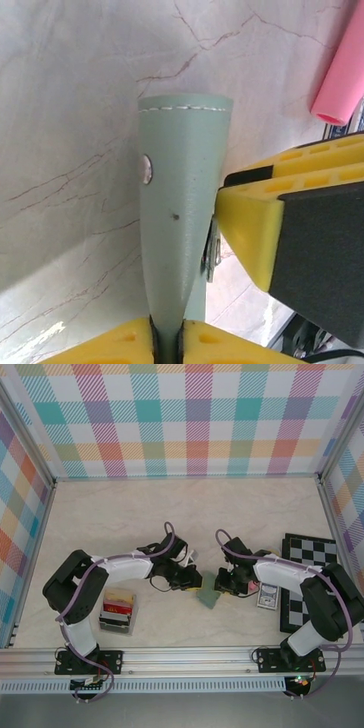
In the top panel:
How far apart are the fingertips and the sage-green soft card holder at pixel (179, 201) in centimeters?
4.1 centimeters

